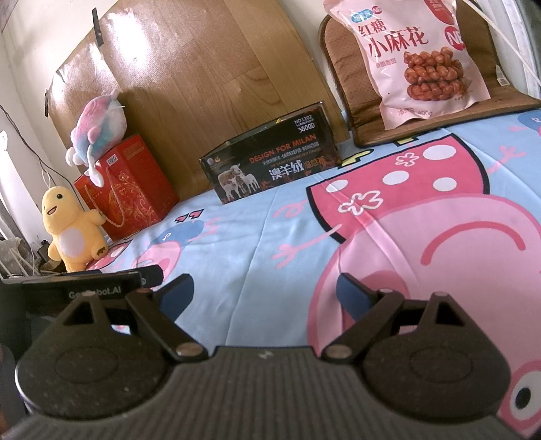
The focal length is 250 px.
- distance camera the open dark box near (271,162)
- 34.7 centimeters
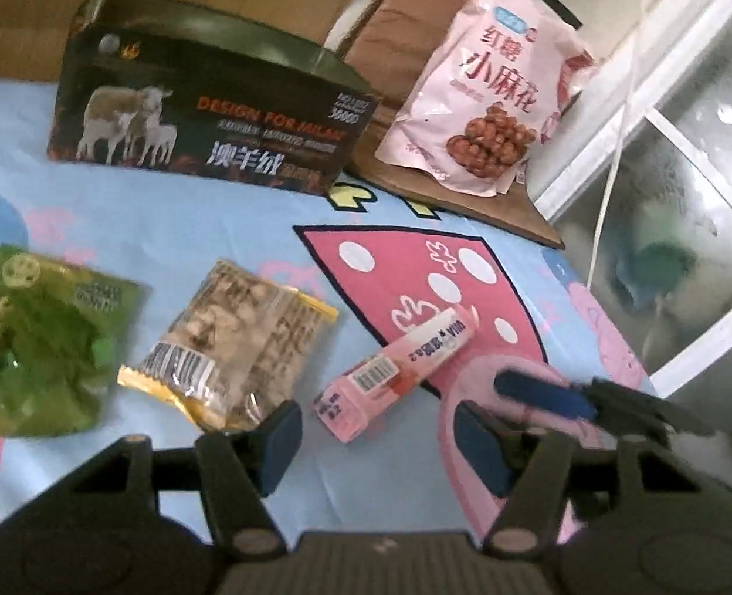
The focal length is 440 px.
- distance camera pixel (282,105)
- 23.9 centimeters
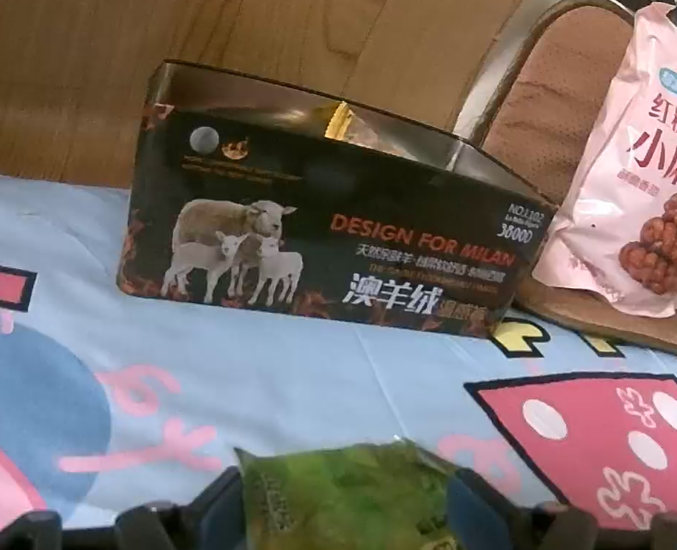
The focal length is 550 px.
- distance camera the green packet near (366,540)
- 13.7 centimeters
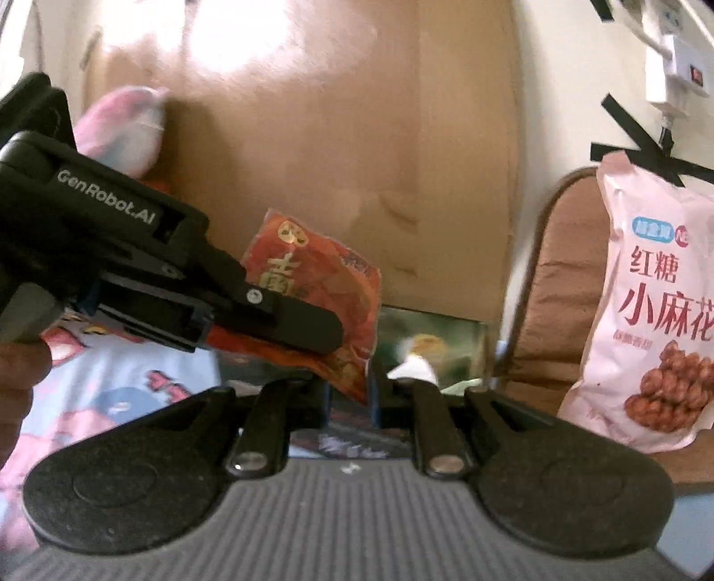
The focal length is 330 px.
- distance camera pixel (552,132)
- 23.4 centimeters
